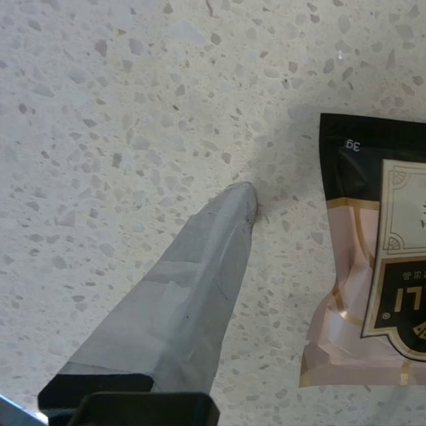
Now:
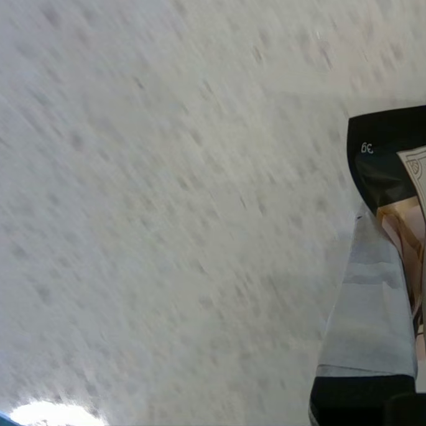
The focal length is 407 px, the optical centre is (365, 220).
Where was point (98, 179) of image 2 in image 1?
[130, 192]
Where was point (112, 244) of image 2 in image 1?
[142, 261]
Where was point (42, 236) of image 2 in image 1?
[71, 250]
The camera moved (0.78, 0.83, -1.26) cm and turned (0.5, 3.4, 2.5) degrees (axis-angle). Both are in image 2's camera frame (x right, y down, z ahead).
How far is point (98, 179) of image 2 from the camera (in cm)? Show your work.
In image 1: (130, 192)
Lens distortion: small
With the camera's turn undone = (130, 192) rotated by (-0.5, -3.4, -2.5) degrees = (96, 206)
Parallax in y = 206 − 179 = 27 px
Pixels from centre = 206 − 220 = -14 px
Depth = (focal length × move down − pixels from centre × move ahead) ÷ parallax = (407 × 0.83 − (-14) × (-1.26)) ÷ 27 = (337.81 − 17.64) ÷ 27 = 320.17 ÷ 27 = 11.9 cm
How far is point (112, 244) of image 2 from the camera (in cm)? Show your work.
In image 1: (142, 261)
Lens distortion: small
With the camera's turn undone = (142, 261) rotated by (-0.5, -3.4, -2.5) degrees = (111, 277)
Parallax in y = 277 − 244 = 33 px
Pixels from centre = 277 − 220 = 57 px
Depth = (focal length × move down − pixels from centre × move ahead) ÷ parallax = (407 × 0.83 − 57 × (-1.26)) ÷ 33 = (337.81 − (-71.82)) ÷ 33 = 409.63 ÷ 33 = 12.4 cm
